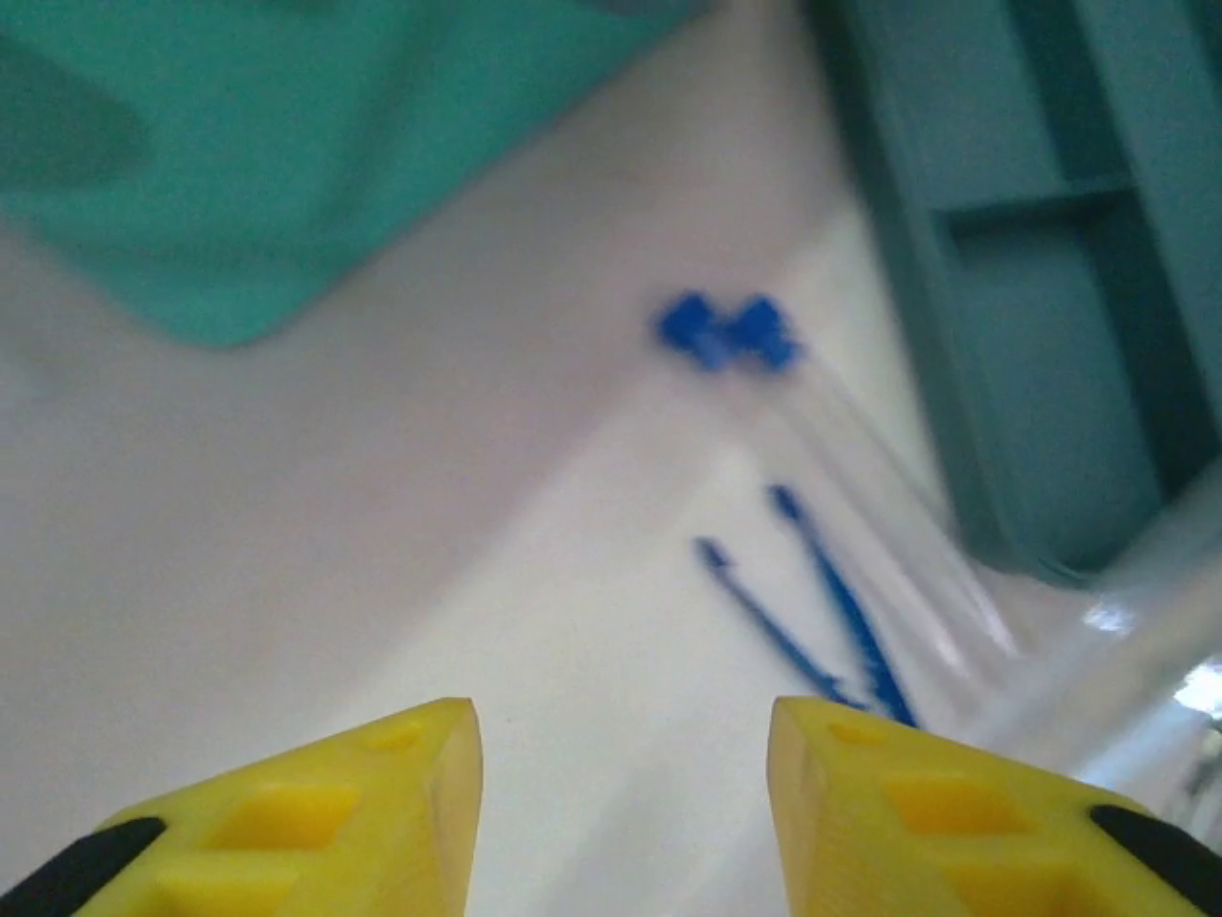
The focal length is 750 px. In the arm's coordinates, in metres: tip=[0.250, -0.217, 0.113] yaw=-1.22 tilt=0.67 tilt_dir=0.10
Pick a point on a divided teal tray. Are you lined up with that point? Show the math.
Divided teal tray: at (1033, 142)
Where the gripper would land if lowered straight down: (551, 675)
Error right in the image ≈ 0.155 m
Error up in the image ≈ 0.162 m
Image right, in the arm's axes = (cos(yaw), sin(yaw)) = (cos(-1.22), sin(-1.22)) = (0.344, -0.939)
Image up, in the arm's axes = (-sin(yaw), cos(yaw)) = (0.939, 0.344)
Move = error right * image right + error up * image up = 0.155 * (0.344, -0.939) + 0.162 * (0.939, 0.344) = (0.205, -0.090) m
Target = tip + move = (0.250, -0.217) + (0.205, -0.090) = (0.455, -0.307) m
Distance to move = sqrt(0.205^2 + (-0.090)^2) = 0.224 m
Lined up (within 0.02 m)? 0.224 >= 0.02, so no
